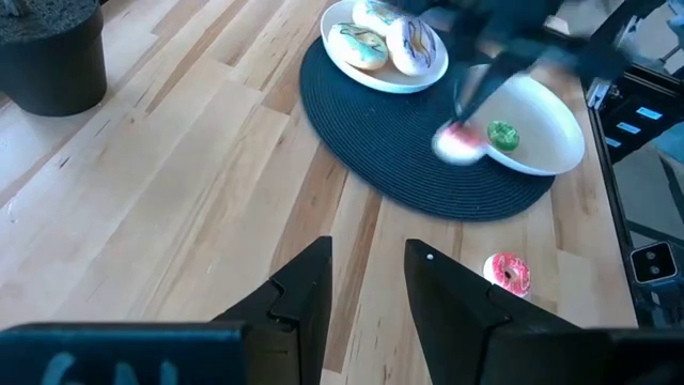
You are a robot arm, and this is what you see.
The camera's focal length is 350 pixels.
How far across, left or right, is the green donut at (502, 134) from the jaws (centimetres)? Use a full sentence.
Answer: Laterally, the green donut at (502, 134) lies away from the gripper tips by 20.6 cm to the right.
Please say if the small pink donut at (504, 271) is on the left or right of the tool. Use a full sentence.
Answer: Compared with the jaws, the small pink donut at (504, 271) is off to the right.
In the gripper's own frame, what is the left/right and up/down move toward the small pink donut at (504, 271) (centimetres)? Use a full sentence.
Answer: The alignment correction needed for the small pink donut at (504, 271) in the end effector's frame is 15.7 cm to the right and 14.1 cm down.
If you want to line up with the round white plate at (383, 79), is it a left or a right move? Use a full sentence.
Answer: With the gripper as reference, the round white plate at (383, 79) sits to the right.
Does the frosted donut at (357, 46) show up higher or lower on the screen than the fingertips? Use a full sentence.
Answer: In the picture, the frosted donut at (357, 46) appears higher than the fingertips.
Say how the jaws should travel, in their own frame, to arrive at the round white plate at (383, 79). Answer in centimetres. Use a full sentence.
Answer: The TCP reaches the round white plate at (383, 79) after a tool-frame translation of 4.2 cm to the right, 4.3 cm up and 40.7 cm forward.
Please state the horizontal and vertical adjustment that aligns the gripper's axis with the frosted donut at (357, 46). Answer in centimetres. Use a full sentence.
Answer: Aligning the claw with the frosted donut at (357, 46) in the gripper's frame takes 0.6 cm to the right and 8.5 cm up.
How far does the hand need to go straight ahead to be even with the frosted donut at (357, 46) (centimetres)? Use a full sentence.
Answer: For the fingertips to be even with the frosted donut at (357, 46), the arm must advance 40.0 cm.
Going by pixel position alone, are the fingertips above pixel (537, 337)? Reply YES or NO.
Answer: YES.
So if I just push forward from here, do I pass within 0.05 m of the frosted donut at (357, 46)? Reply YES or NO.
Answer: NO.
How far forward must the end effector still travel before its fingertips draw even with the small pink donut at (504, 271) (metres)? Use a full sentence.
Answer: Projected onto the approach axis, the distance from the fingertips to the small pink donut at (504, 271) comes to 0.216 m.
